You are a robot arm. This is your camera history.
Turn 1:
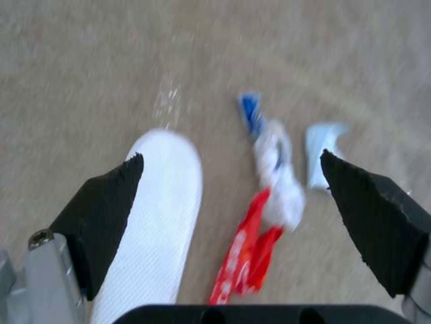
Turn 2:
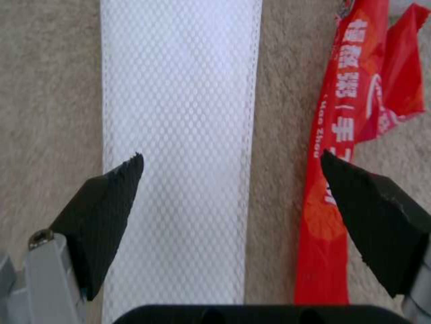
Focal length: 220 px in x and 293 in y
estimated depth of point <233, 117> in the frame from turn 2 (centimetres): 17.2
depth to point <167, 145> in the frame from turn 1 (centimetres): 33.4
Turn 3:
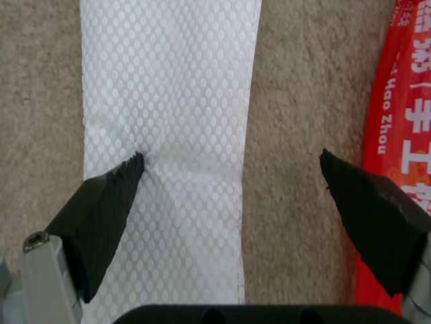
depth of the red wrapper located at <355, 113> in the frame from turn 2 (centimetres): 14.7
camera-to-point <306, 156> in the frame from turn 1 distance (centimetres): 43.4
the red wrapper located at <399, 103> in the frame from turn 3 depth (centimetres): 11.5
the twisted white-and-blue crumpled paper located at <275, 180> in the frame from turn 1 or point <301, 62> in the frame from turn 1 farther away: point <301, 62> in the frame from turn 1
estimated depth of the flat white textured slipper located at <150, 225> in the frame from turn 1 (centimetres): 31.1
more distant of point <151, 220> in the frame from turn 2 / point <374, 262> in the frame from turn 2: point <151, 220> in the frame from turn 2
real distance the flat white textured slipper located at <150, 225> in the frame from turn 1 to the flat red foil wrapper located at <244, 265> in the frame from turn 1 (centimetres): 14.1
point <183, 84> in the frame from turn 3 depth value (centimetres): 12.7
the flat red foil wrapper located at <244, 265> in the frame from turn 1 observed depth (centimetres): 31.2
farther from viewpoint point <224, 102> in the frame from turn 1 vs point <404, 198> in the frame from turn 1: point <224, 102> in the frame from turn 1
